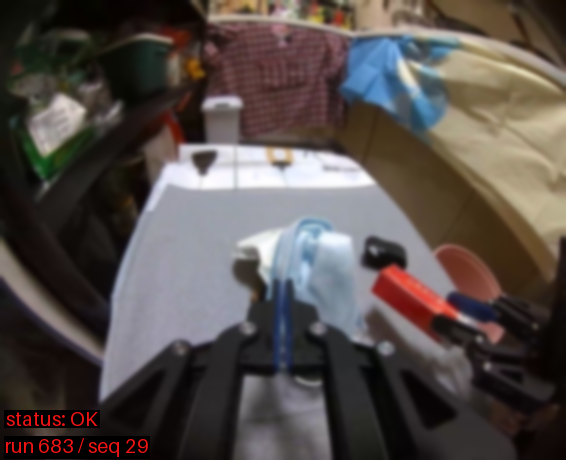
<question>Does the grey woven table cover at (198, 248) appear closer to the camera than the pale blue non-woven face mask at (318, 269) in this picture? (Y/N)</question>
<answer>N</answer>
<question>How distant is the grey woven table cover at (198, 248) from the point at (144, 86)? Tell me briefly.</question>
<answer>Around 41.0 cm, point to point.</answer>
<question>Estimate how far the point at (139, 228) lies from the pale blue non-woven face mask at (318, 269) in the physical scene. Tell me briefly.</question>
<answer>Roughly 27.6 cm in a straight line.</answer>
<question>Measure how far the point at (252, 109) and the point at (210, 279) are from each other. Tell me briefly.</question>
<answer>Estimated: 110.1 cm.</answer>
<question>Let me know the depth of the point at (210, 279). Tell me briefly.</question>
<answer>24.2 cm.</answer>
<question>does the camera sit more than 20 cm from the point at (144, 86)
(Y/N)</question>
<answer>Y</answer>
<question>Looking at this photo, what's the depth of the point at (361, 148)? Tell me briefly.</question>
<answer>Roughly 103.2 cm.</answer>
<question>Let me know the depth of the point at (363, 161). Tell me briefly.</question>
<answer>Maybe 103.5 cm.</answer>
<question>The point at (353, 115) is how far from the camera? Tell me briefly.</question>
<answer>Estimated at 103.7 cm.</answer>
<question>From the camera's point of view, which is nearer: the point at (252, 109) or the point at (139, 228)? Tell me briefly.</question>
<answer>That would be the point at (139, 228).</answer>
